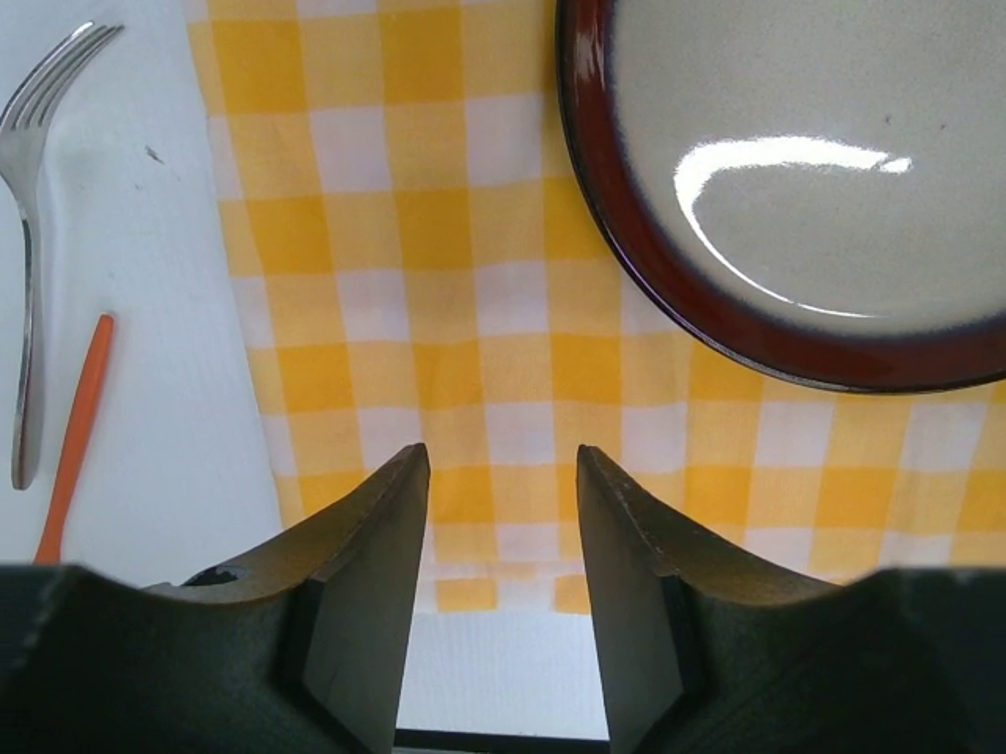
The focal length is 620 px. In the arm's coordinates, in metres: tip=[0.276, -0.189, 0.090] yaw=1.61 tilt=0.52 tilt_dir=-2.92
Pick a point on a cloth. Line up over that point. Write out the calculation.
Cloth: pixel (434, 294)
Going straight down, the gripper lands at: (524, 362)
Error right in the image ≈ -0.031 m
Error up in the image ≈ 0.023 m
Image right, in the arm's axes = (cos(yaw), sin(yaw)) = (cos(1.61), sin(1.61)) = (-0.039, 0.999)
Image up, in the arm's axes = (-sin(yaw), cos(yaw)) = (-0.999, -0.039)
Move = error right × image right + error up × image up = -0.031 × (-0.039, 0.999) + 0.023 × (-0.999, -0.039) = (-0.022, -0.032) m
Target = tip + move = (0.276, -0.189) + (-0.022, -0.032) = (0.254, -0.221) m
Distance to move = √((-0.022)² + (-0.032)²) = 0.039 m
Lined up to begin with (within 0.02 m)? 0.039 ≥ 0.02, so no
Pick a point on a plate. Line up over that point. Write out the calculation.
Plate: pixel (791, 164)
Going straight down, the gripper lands at: (524, 362)
Error right in the image ≈ 0.078 m
Error up in the image ≈ 0.065 m
Image right, in the arm's axes = (cos(yaw), sin(yaw)) = (cos(1.61), sin(1.61)) = (-0.039, 0.999)
Image up, in the arm's axes = (-sin(yaw), cos(yaw)) = (-0.999, -0.039)
Move = error right × image right + error up × image up = 0.078 × (-0.039, 0.999) + 0.065 × (-0.999, -0.039) = (-0.068, 0.075) m
Target = tip + move = (0.276, -0.189) + (-0.068, 0.075) = (0.208, -0.114) m
Distance to move = √((-0.068)² + 0.075²) = 0.101 m
Lined up to begin with (within 0.02 m)? 0.101 ≥ 0.02, so no
